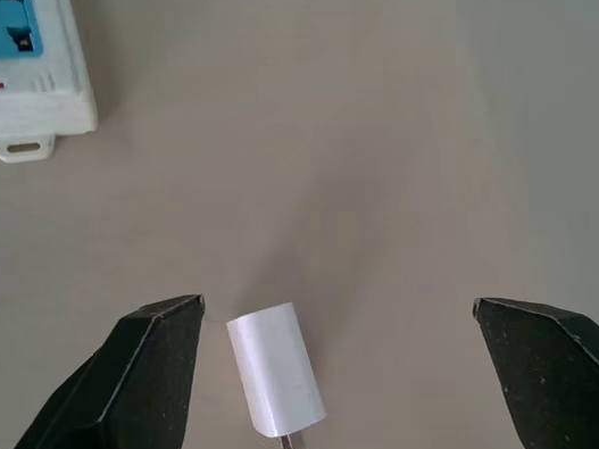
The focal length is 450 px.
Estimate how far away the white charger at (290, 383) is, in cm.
19.1
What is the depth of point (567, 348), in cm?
7.2
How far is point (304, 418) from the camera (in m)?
0.185
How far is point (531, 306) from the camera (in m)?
0.088
